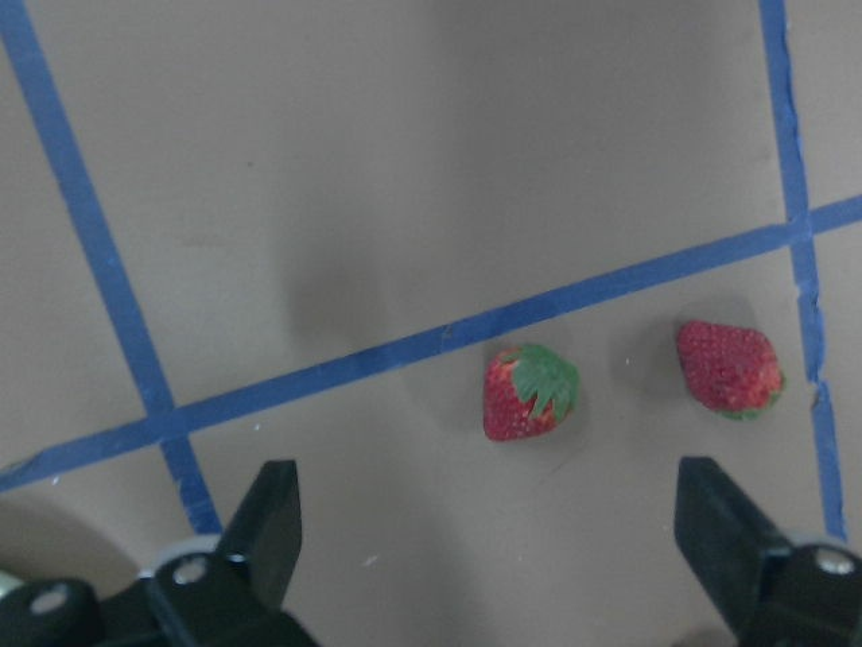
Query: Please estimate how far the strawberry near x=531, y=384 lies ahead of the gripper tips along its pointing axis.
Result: ~4.4 centimeters
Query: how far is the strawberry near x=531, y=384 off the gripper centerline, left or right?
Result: 1.6 centimeters right
